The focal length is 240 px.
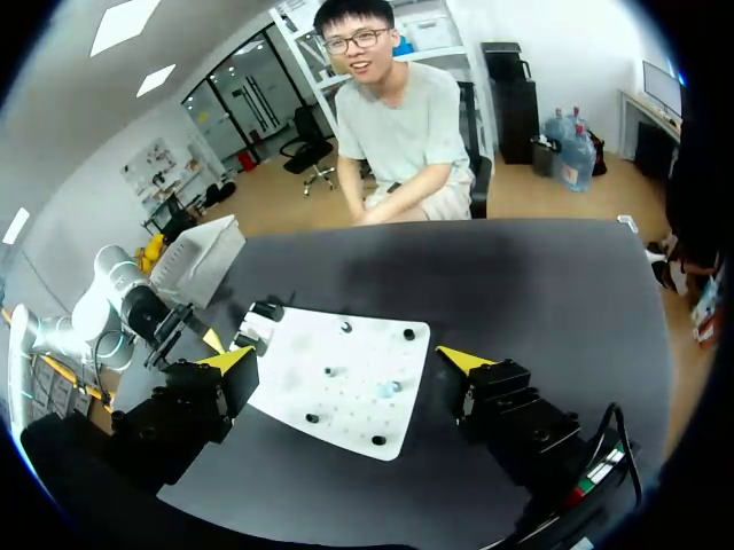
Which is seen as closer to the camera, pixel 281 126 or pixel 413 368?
pixel 413 368

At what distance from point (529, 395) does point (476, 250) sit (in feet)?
0.90

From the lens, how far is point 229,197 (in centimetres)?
361.8

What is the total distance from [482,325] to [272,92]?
4280 millimetres

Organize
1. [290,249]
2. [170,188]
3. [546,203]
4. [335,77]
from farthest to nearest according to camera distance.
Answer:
[170,188], [335,77], [546,203], [290,249]

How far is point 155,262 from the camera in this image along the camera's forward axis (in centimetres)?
228.1

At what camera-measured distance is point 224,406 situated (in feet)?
0.22

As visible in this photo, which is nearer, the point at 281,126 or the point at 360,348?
the point at 360,348

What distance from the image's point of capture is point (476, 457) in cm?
15.1

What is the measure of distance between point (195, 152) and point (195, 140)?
0.29m

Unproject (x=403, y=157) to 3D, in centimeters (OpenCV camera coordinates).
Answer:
(16.2, -36.0, 72.8)

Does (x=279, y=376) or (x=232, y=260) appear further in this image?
(x=232, y=260)

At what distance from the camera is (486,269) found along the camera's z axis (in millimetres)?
282

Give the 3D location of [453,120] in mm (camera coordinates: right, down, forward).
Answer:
(280, -411, 550)

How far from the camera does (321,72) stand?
1391 millimetres

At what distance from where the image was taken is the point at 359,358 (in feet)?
0.88

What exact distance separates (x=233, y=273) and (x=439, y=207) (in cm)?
59.7

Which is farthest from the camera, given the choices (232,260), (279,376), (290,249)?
(232,260)

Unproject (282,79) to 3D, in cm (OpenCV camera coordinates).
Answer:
(-109.8, -291.1, 281.1)

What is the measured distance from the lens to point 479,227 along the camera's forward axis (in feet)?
1.09

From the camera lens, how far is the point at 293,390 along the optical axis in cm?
26.8

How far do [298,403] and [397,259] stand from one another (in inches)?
9.52

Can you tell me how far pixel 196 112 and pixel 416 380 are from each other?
217.09 inches
